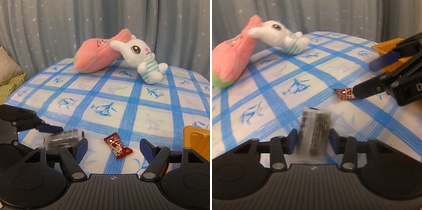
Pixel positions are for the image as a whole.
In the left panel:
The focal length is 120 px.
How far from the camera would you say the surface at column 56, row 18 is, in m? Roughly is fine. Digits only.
0.55
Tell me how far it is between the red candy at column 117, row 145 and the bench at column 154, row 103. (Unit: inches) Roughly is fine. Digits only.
6
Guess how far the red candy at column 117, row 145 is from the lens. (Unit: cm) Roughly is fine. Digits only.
20
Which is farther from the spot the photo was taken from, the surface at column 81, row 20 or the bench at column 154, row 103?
surface at column 81, row 20
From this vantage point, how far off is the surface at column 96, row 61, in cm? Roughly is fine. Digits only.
39
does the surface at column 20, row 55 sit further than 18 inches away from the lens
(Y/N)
Y
